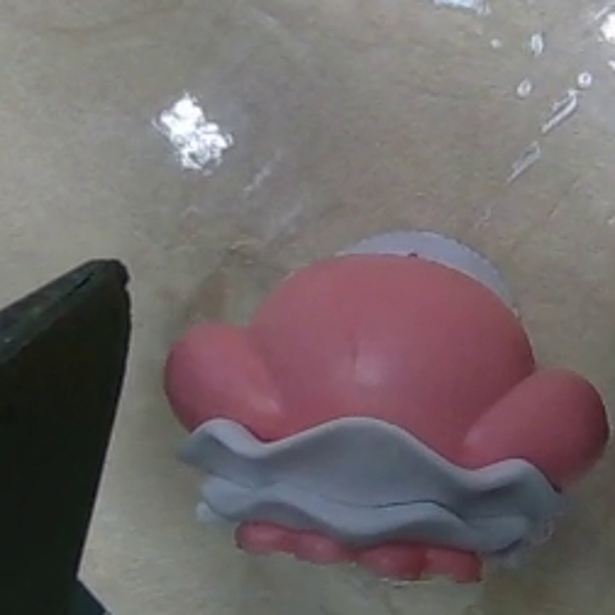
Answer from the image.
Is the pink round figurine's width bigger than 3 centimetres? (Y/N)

Y

